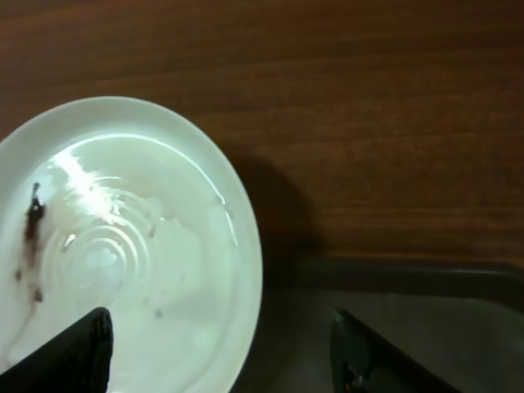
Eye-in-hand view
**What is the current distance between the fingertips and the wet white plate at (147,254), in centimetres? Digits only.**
10.1

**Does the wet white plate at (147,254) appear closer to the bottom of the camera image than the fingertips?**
no

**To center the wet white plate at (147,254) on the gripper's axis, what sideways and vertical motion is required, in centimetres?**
left by 3.9; down by 3.6

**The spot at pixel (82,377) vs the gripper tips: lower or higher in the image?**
lower

